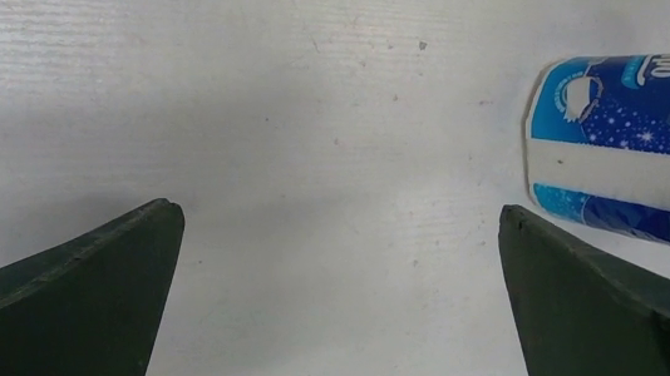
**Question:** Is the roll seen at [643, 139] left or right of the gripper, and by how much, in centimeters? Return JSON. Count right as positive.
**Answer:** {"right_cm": 14}

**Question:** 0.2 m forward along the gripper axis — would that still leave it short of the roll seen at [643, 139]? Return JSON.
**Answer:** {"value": false}

